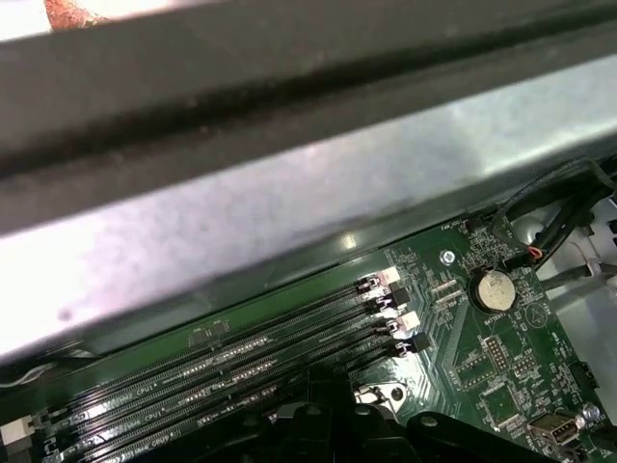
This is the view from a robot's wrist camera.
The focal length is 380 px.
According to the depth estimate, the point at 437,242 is 7.6 inches from the camera.
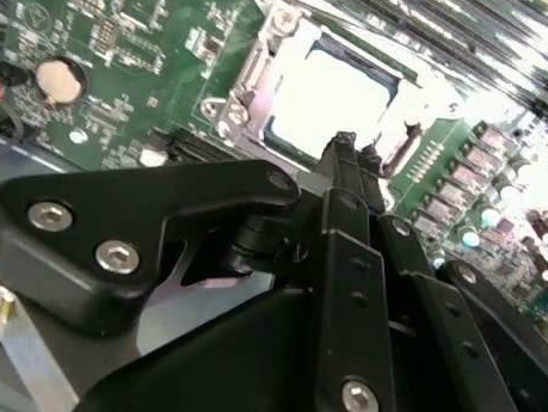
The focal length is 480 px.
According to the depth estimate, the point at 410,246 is 4.5 inches from the camera.
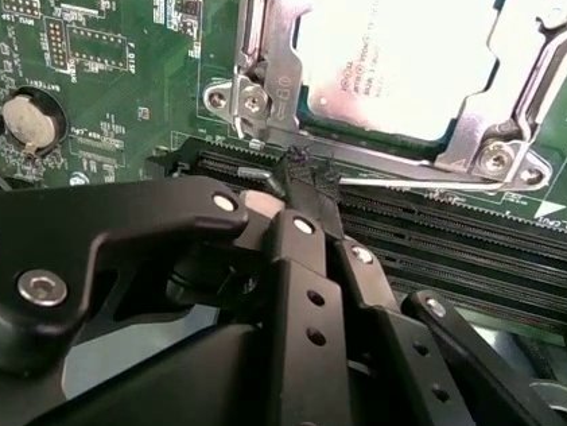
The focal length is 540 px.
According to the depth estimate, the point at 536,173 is 6.1 inches from the camera.
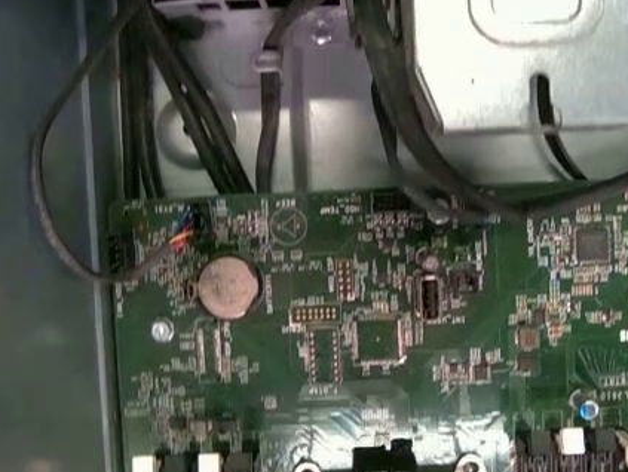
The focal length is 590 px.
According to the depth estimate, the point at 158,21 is 7.8 inches from the camera.
